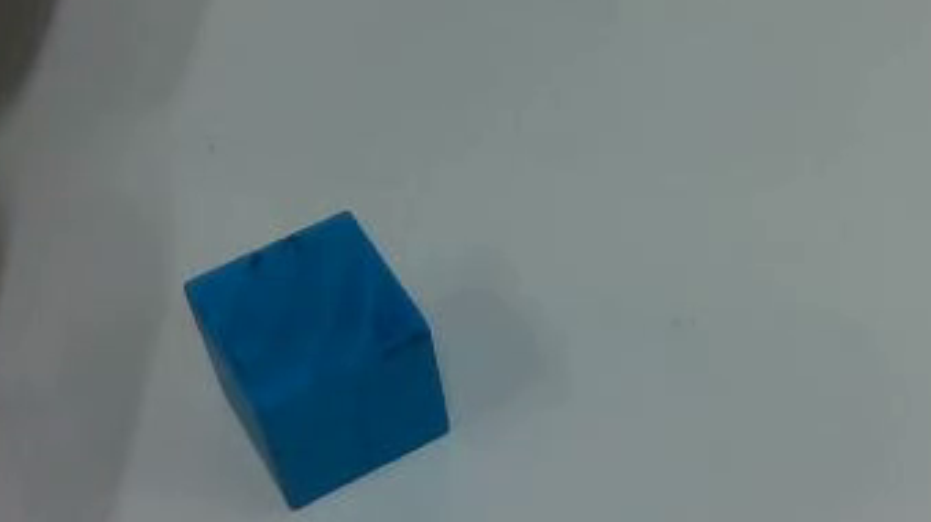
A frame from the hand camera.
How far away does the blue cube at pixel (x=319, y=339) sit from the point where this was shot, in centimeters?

42.7

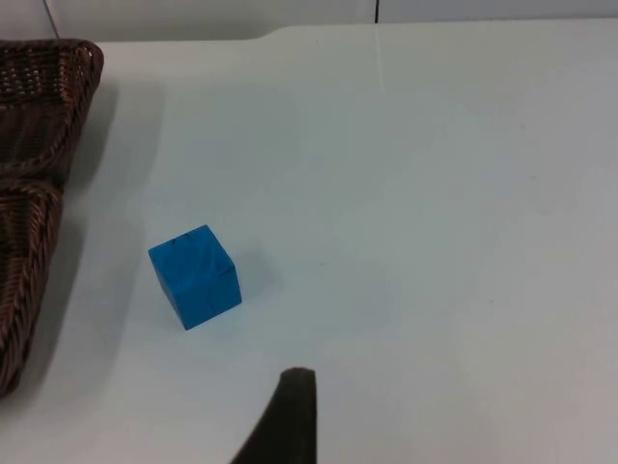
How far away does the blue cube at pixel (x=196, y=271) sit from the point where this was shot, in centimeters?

42.7

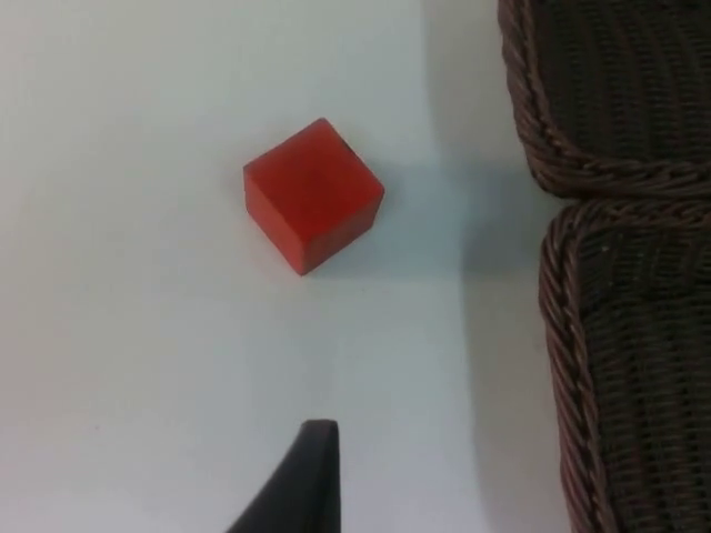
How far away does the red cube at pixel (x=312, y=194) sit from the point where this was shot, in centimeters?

31.7

